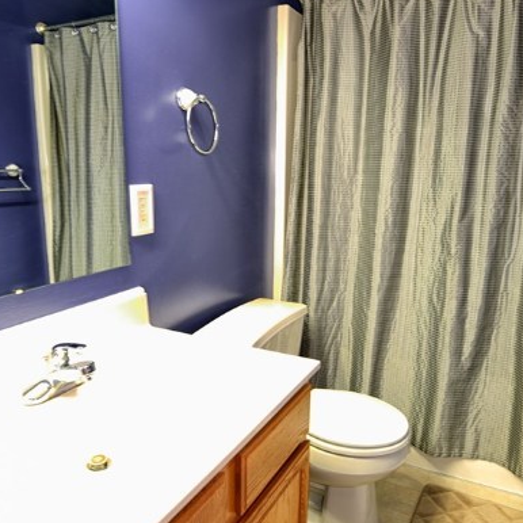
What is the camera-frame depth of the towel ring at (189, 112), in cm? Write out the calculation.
Edge pixels: (189, 88), (209, 155)
True size parallel to the image plane ≈ 22.2 cm
Size in pixels = √((209 − 189)² + (155 − 88)²) = 70 px
Focal length ≈ 460 px
Depth = focal length × true size / size in pixels = 460 × 22.2 / 70 = 145.9 cm
